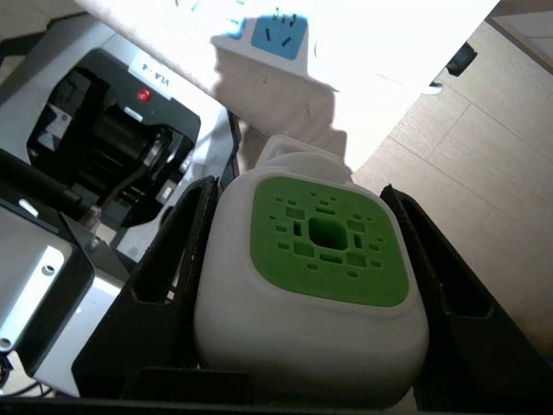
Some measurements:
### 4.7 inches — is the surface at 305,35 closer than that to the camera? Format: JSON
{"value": false}

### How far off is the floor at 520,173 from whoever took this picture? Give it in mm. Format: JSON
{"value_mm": 1154}

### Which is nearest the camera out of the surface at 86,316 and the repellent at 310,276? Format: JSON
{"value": "repellent at 310,276"}

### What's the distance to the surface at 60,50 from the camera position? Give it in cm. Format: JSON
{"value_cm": 76.0}

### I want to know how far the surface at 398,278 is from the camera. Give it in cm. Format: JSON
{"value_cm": 7.6}

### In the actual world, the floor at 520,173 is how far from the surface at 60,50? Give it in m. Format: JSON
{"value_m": 1.291}

